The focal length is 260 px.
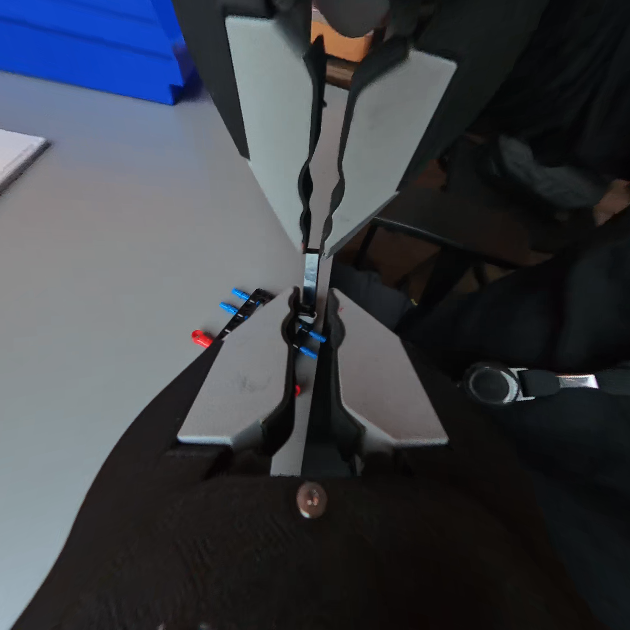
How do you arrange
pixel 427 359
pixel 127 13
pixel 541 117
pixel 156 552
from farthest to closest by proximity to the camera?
pixel 127 13 > pixel 541 117 > pixel 427 359 > pixel 156 552

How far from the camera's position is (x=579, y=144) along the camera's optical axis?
239mm

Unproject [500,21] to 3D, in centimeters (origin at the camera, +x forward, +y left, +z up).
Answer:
(6.3, -4.5, 7.0)

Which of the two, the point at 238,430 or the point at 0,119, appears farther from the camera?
the point at 0,119

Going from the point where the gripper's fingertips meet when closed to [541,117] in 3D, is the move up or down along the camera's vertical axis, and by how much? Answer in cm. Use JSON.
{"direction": "up", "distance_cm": 16.2}

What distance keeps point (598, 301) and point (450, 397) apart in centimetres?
17.6

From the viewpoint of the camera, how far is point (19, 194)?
229 millimetres

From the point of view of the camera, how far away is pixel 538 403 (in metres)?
0.162

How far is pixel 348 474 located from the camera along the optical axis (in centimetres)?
19.9

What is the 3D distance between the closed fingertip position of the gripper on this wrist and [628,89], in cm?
29.1

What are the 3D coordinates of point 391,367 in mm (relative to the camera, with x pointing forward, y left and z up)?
(84, -24, -17)

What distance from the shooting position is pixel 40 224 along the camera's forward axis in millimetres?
218

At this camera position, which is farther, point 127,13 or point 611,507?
point 127,13

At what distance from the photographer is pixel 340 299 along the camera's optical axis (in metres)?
0.119

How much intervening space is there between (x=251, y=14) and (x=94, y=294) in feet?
0.679

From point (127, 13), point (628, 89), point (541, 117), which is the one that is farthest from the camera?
point (127, 13)

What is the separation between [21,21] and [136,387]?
396 mm

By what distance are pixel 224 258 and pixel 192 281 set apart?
1.39 inches

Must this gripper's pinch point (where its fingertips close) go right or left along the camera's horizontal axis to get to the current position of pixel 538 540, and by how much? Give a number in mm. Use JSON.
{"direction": "right", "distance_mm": 41}

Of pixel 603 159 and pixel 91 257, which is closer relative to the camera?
pixel 91 257

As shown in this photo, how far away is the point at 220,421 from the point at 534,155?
0.392 meters

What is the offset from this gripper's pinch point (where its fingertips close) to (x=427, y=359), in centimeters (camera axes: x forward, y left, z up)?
(-6.5, -3.7, -2.9)

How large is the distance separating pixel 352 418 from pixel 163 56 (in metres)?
0.419

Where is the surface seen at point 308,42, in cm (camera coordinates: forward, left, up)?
(7.9, 0.2, 8.1)

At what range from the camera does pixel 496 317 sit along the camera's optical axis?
0.722 feet

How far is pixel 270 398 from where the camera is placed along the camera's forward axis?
7.4cm

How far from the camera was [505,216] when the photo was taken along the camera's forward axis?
0.384m
